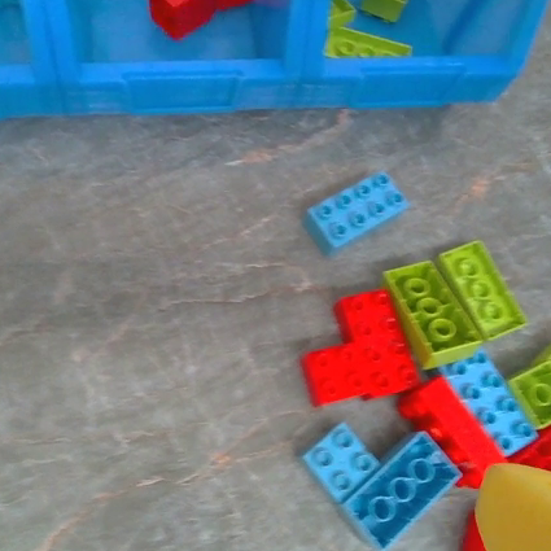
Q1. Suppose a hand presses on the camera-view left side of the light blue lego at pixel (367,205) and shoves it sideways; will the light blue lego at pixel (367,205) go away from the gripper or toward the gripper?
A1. Away from the gripper

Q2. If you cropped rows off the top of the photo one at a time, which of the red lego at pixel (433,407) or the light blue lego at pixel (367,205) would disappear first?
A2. The light blue lego

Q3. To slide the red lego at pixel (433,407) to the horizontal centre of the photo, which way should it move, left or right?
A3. Left

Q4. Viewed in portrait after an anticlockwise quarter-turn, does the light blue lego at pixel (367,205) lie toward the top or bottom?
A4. Top

